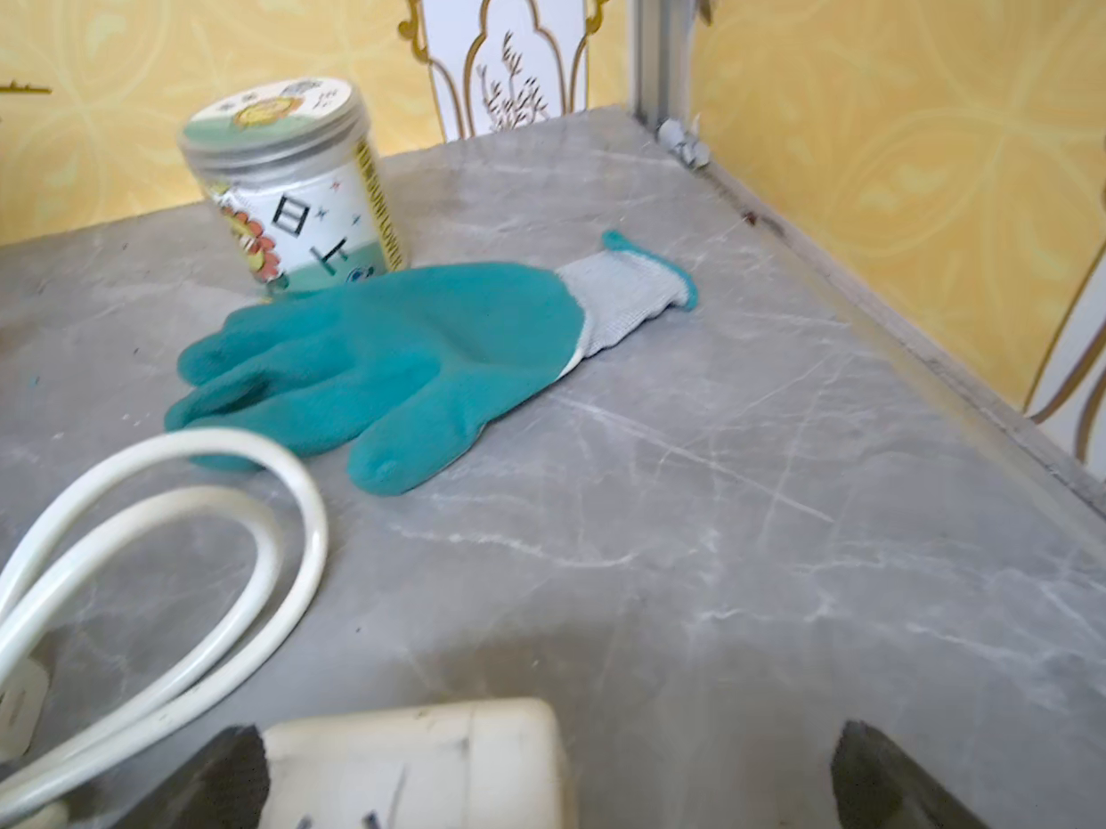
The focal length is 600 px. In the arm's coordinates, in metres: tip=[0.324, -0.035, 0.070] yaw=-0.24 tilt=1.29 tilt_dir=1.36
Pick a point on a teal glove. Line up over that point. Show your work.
Teal glove: pixel (404, 361)
Going straight down, the gripper lands at: (544, 783)
Gap right in the image ~ -0.061 m
Gap up in the image ~ 0.161 m
Image right, in the arm's axes = (cos(yaw), sin(yaw)) = (cos(-0.24), sin(-0.24)) = (0.971, -0.238)
Image up, in the arm's axes = (-sin(yaw), cos(yaw)) = (0.238, 0.971)
Move = gap right * image right + gap up * image up = -0.061 * (0.971, -0.238) + 0.161 * (0.238, 0.971) = (-0.021, 0.171) m
Target = tip + move = (0.324, -0.035) + (-0.021, 0.171) = (0.303, 0.136) m
Length of the move = sqrt((-0.021)**2 + 0.171**2) = 0.172 m
Lined up to begin with (within 0.02 m)? 0.172 >= 0.02, so no
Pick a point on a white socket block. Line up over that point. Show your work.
White socket block: pixel (413, 811)
Going straight down, the gripper lands at: (544, 783)
Gap right in the image ~ -0.023 m
Gap up in the image ~ -0.004 m
Image right, in the arm's axes = (cos(yaw), sin(yaw)) = (cos(-0.24), sin(-0.24)) = (0.971, -0.238)
Image up, in the arm's axes = (-sin(yaw), cos(yaw)) = (0.238, 0.971)
Move = gap right * image right + gap up * image up = -0.023 * (0.971, -0.238) + (-0.004) * (0.238, 0.971) = (-0.023, 0.002) m
Target = tip + move = (0.324, -0.035) + (-0.023, 0.002) = (0.301, -0.033) m
Length of the move = sqrt((-0.023)**2 + 0.002**2) = 0.023 m
Lined up to begin with (within 0.02 m)? 0.023 >= 0.02, so no
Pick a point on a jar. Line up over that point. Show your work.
Jar: pixel (293, 183)
Going straight down, the gripper lands at: (544, 783)
Gap right in the image ~ -0.108 m
Gap up in the image ~ 0.223 m
Image right, in the arm's axes = (cos(yaw), sin(yaw)) = (cos(-0.24), sin(-0.24)) = (0.971, -0.238)
Image up, in the arm's axes = (-sin(yaw), cos(yaw)) = (0.238, 0.971)
Move = gap right * image right + gap up * image up = -0.108 * (0.971, -0.238) + 0.223 * (0.238, 0.971) = (-0.052, 0.242) m
Target = tip + move = (0.324, -0.035) + (-0.052, 0.242) = (0.272, 0.207) m
Length of the move = sqrt((-0.052)**2 + 0.242**2) = 0.248 m
Lined up to begin with (within 0.02 m)? 0.248 >= 0.02, so no
